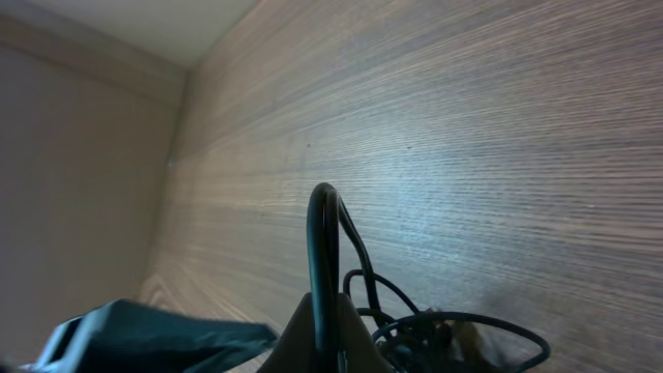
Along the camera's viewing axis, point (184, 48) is eighty-three centimetres out.
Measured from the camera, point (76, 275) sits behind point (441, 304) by fifty-five centimetres.
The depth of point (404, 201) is twenty-seven centimetres.
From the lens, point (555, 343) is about seventeen centimetres away.
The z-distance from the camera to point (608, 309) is sixteen centimetres.
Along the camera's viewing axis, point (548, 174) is nineteen centimetres out.
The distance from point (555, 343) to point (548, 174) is nine centimetres.
